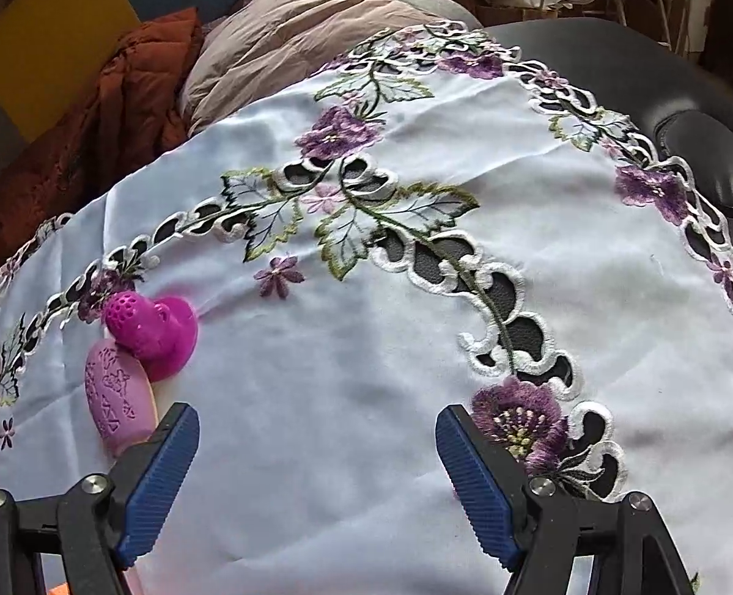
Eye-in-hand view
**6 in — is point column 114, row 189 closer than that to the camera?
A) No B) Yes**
A

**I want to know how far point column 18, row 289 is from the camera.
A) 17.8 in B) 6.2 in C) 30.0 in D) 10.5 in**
D

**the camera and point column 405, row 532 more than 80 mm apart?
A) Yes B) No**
A

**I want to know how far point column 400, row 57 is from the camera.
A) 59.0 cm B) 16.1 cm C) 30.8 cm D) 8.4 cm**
C

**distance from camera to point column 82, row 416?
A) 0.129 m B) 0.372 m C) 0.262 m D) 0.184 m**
D

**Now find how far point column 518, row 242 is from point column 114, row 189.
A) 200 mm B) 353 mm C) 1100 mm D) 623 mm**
B

